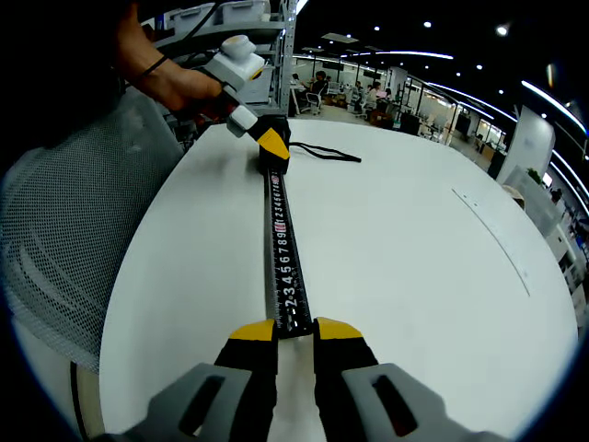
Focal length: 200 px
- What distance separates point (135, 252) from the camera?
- It's roughly 6.5 in from the lens.
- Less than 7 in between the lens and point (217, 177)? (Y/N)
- N
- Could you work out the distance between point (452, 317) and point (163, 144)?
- Looks like 20.9 in.
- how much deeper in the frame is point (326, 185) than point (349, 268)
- Roughly 4.1 in farther from the camera.
